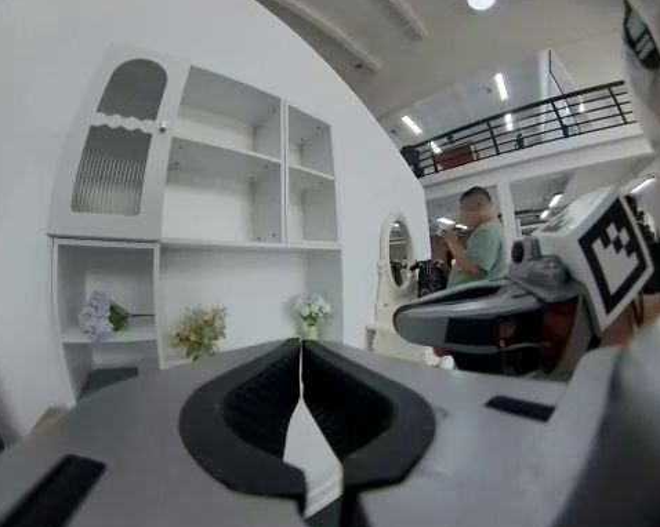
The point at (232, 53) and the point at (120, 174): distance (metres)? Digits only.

1.009

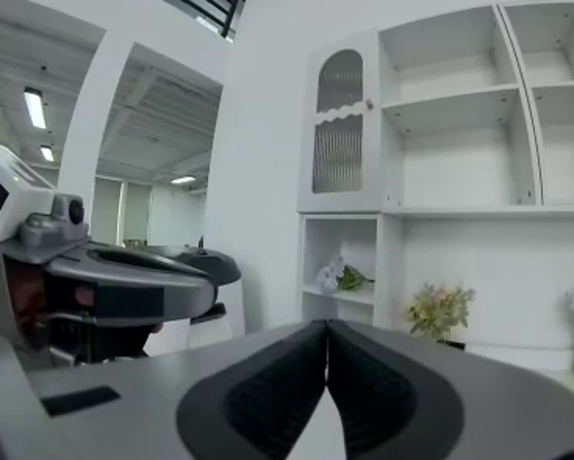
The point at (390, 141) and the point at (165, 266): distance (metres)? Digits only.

0.708

